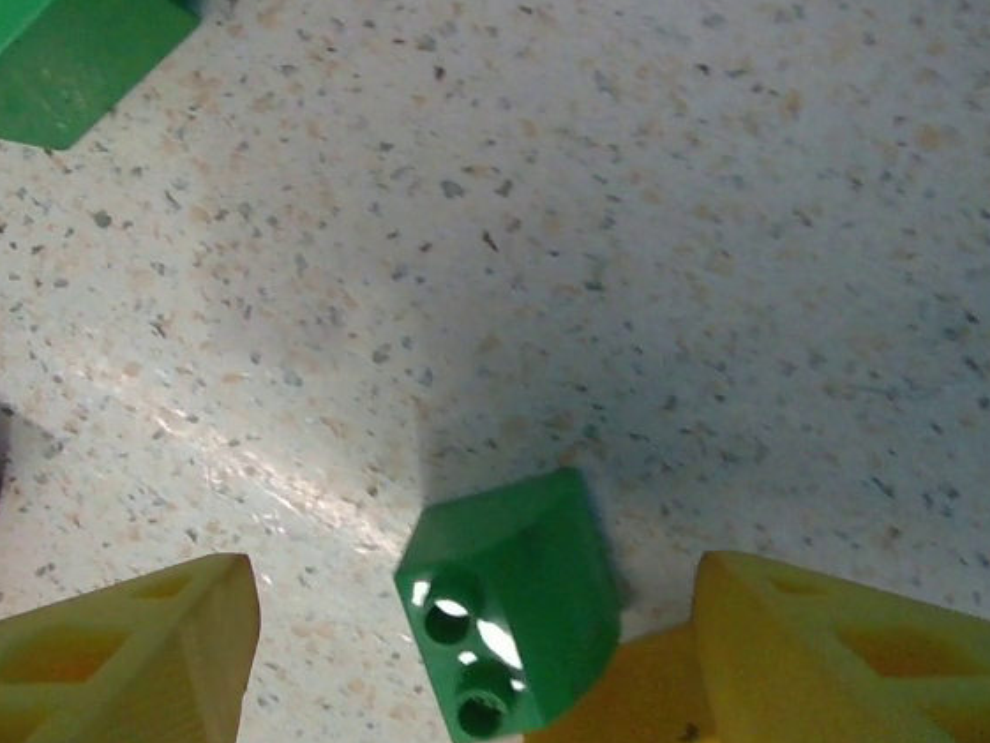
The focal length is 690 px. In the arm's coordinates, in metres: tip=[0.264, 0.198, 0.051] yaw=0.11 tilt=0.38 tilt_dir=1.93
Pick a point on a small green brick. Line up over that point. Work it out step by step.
Small green brick: at (505, 607)
Going straight down, the gripper lands at: (482, 542)
Offset right in the image ≈ 0.004 m
Offset up in the image ≈ -0.009 m
Image right, in the arm's axes = (cos(yaw), sin(yaw)) = (cos(0.11), sin(0.11)) = (0.994, 0.110)
Image up, in the arm's axes = (-sin(yaw), cos(yaw)) = (-0.110, 0.994)
Move = offset right × image right + offset up × image up = 0.004 × (0.994, 0.110) + (-0.009) × (-0.110, 0.994) = (0.005, -0.009) m
Target = tip + move = (0.264, 0.198) + (0.005, -0.009) = (0.269, 0.189) m
Distance to move = √(0.005² + (-0.009)²) = 0.010 m
Lined up already (within 0.02 m)? 0.010 < 0.02, so yes
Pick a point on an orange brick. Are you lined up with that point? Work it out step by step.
Orange brick: at (629, 705)
Going straight down, the gripper lands at: (482, 542)
Offset right in the image ≈ 0.026 m
Offset up in the image ≈ -0.038 m
Image right, in the arm's axes = (cos(yaw), sin(yaw)) = (cos(0.11), sin(0.11)) = (0.994, 0.110)
Image up, in the arm's axes = (-sin(yaw), cos(yaw)) = (-0.110, 0.994)
Move = offset right × image right + offset up × image up = 0.026 × (0.994, 0.110) + (-0.038) × (-0.110, 0.994) = (0.030, -0.035) m
Target = tip + move = (0.264, 0.198) + (0.030, -0.035) = (0.294, 0.163) m
Distance to move = √(0.030² + (-0.035)²) = 0.046 m
Lined up (within 0.02 m)? 0.046 ≥ 0.02, so no
